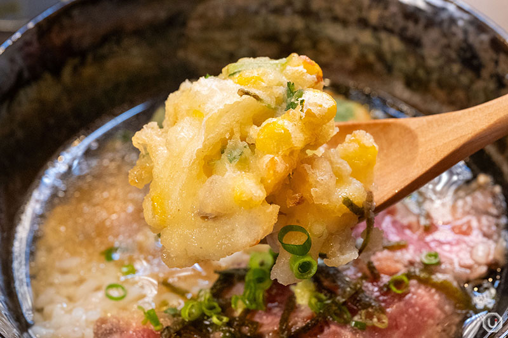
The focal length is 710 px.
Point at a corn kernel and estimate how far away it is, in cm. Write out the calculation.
Pixel: (359, 155)
Edges: (354, 131), (366, 183)
Apparent size = √((366 - 354)² + (183 - 131)²) = 53 px
Actual size ≈ 1.2 cm
Depth = focal length · actual size / apparent size = 710 · 1.2 / 53 = 16.1 cm
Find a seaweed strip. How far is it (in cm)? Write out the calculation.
Pixel: (367, 220)
Edges: (360, 254), (371, 191)
Apparent size = √((371 - 360)² + (254 - 191)²) = 64 px
Actual size ≈ 1.4 cm
Depth = focal length · actual size / apparent size = 710 · 1.4 / 64 = 15.5 cm
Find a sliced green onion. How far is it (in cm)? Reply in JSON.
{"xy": [295, 247], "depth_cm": 15.0}
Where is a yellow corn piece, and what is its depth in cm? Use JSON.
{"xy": [274, 137], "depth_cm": 14.3}
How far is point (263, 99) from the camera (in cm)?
15.1
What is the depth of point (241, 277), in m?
0.19
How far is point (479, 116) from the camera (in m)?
0.17
